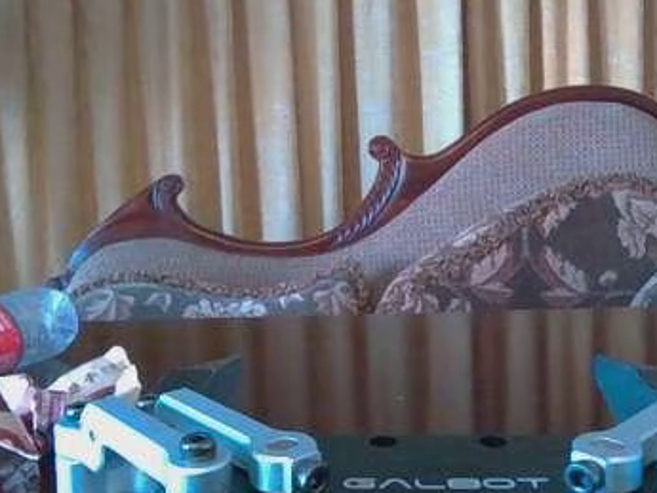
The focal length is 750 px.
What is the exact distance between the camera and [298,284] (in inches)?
69.78

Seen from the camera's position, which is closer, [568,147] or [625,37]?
[568,147]

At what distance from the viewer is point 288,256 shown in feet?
6.279

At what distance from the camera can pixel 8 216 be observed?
261.4 centimetres

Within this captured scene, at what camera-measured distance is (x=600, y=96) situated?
180.6cm

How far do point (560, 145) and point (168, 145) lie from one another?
4.309 ft

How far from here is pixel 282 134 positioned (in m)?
2.435

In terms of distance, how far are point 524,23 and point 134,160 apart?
136.4 centimetres

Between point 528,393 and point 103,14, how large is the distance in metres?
2.307

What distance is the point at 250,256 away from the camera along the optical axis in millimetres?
1928

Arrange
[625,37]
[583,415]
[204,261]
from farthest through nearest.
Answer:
[625,37]
[204,261]
[583,415]

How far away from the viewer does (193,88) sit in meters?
2.462

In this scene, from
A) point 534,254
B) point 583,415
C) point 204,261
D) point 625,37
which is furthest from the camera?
point 625,37

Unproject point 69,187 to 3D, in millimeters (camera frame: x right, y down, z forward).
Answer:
(-869, -202, 2574)

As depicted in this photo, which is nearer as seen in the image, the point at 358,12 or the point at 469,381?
the point at 469,381

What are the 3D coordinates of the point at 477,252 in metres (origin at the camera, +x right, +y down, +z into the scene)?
(0.331, 0.012, 1.639)

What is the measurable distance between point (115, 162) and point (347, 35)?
885mm

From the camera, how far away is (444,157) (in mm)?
1902

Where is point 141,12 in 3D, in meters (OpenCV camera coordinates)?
(-0.609, -0.770, 2.446)

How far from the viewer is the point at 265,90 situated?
2.430 meters

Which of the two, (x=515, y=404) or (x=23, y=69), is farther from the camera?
(x=23, y=69)

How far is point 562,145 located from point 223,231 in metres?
1.187

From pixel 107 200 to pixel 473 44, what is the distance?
1.320 m
